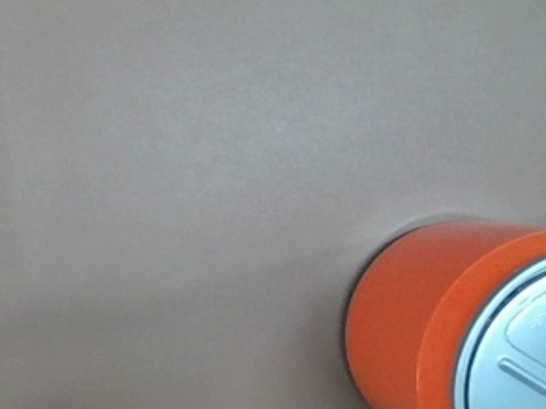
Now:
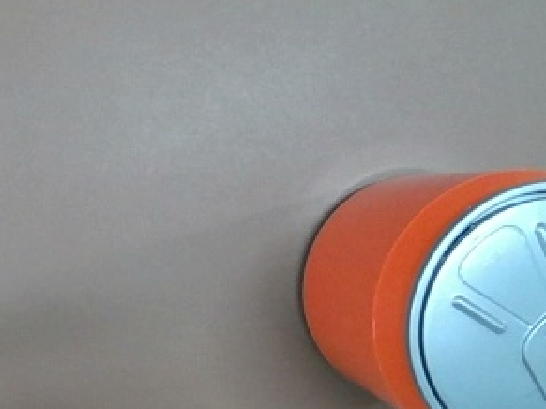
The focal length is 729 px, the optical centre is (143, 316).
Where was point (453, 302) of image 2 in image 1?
[499, 364]
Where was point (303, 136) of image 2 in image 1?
[347, 180]
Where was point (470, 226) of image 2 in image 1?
[517, 288]
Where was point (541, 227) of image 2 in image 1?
out of view
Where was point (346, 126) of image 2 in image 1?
[390, 171]
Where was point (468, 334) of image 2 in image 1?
[513, 396]
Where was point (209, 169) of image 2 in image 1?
[253, 213]
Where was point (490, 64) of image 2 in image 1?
[538, 110]
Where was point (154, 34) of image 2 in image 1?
[201, 81]
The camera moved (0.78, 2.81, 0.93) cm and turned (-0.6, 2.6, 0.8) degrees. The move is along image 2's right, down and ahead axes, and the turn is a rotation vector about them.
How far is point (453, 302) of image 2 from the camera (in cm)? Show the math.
Same point in image 1: (499, 364)
Lens distortion: small
With the camera's turn undone = (499, 364) rotated by (0.6, -2.6, -0.8) degrees = (459, 351)
Shift in y = 351 − 302 = 49 px
Pixels from centre = 351 − 316 = 35 px
Depth = (focal length × move down − pixels from centre × move ahead) / shift = (729 × 2.81 − 35 × 0.93) / 49 = (2048.49 − 32.55) / 49 = 2015.94 / 49 = 41.1 cm
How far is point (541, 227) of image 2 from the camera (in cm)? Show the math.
Same point in image 1: out of view, so can't triangulate
Depth ≈ 40.8 cm
